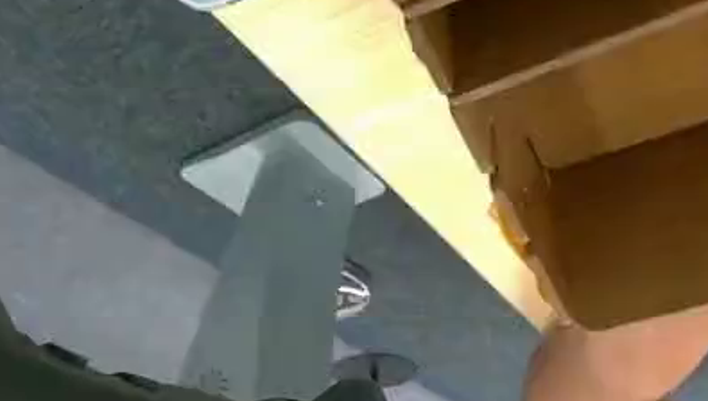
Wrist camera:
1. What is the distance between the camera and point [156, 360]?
Approx. 2.28 meters.
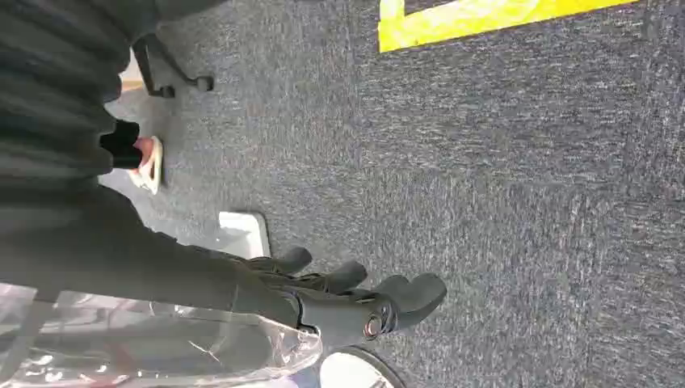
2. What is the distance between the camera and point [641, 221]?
Approx. 0.52 meters.
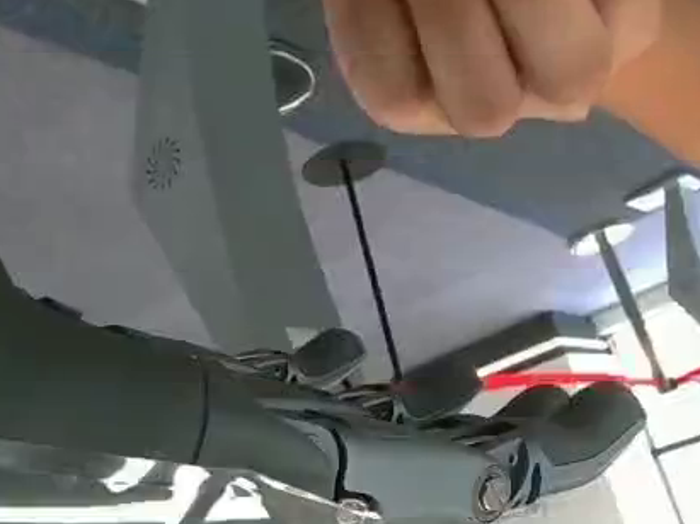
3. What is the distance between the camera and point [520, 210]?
Approx. 3.15 meters.
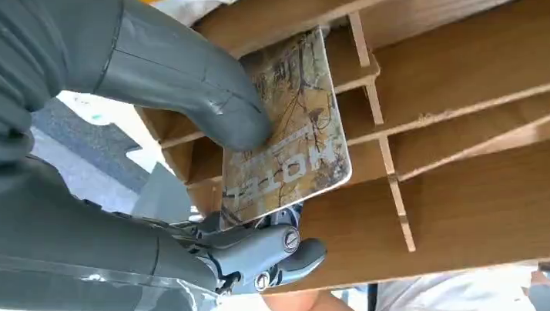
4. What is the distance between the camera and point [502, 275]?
Approx. 0.61 meters.
